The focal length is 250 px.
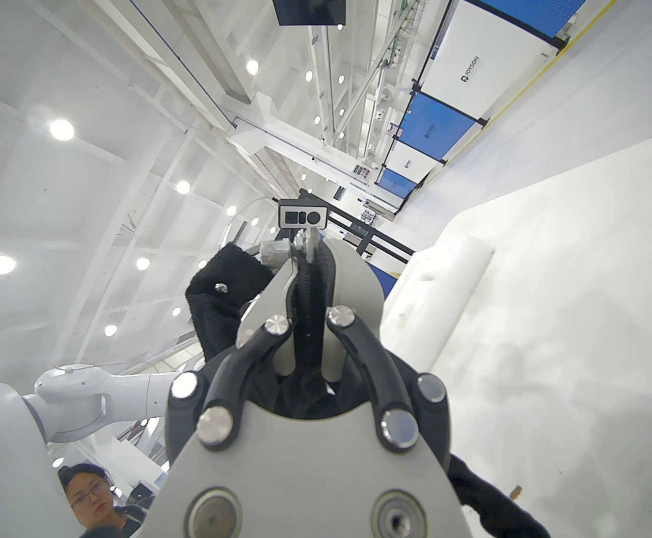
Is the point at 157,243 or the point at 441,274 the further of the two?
the point at 157,243

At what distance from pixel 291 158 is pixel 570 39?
11.625 feet

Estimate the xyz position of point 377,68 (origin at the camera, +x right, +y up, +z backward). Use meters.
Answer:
(1.075, 3.639, -4.620)

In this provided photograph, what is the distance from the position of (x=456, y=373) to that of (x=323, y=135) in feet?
19.289

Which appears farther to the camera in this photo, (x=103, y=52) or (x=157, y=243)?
(x=157, y=243)

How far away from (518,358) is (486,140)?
3.290 meters

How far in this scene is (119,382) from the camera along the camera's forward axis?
0.446 m

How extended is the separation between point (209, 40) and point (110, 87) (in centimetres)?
137.3

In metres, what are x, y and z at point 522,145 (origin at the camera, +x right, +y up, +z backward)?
(1.523, 0.827, -1.763)

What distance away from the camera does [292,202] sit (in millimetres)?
309

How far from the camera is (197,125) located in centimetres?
378.2

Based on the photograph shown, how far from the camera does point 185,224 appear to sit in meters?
4.376

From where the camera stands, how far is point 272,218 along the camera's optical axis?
619.4 centimetres

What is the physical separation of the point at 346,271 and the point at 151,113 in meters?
4.405

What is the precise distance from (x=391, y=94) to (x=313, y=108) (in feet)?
5.435

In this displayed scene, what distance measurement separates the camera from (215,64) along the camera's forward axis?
11.120 feet

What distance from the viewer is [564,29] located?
1748 millimetres

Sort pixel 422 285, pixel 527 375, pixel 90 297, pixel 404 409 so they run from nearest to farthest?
pixel 404 409, pixel 527 375, pixel 422 285, pixel 90 297

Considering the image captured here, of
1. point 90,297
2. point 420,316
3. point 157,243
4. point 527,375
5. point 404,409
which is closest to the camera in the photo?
point 404,409

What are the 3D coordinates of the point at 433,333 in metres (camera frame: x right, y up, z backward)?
(0.149, -0.106, -0.323)

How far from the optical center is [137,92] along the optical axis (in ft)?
9.838

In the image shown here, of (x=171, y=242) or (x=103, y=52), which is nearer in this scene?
(x=103, y=52)

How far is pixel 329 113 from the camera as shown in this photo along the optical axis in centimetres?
507.5
